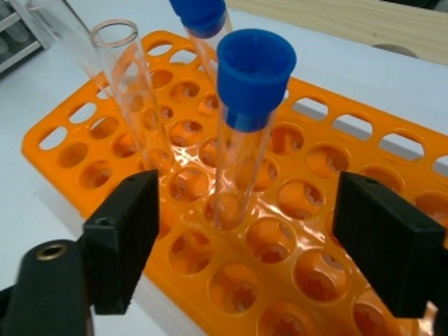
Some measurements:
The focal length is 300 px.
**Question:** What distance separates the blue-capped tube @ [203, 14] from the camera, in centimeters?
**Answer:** The camera is 8.6 cm from the blue-capped tube @ [203, 14].

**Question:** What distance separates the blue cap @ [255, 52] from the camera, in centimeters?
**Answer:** The camera is 5.6 cm from the blue cap @ [255, 52].

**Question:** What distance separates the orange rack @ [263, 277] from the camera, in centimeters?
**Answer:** The camera is 11.2 cm from the orange rack @ [263, 277].

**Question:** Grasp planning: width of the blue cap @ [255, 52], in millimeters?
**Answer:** My estimate is 12 mm.

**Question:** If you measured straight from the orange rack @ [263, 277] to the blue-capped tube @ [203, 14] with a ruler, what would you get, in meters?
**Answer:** 0.091 m or so.

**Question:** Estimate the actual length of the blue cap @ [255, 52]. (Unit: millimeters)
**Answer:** It measures roughly 18 mm.

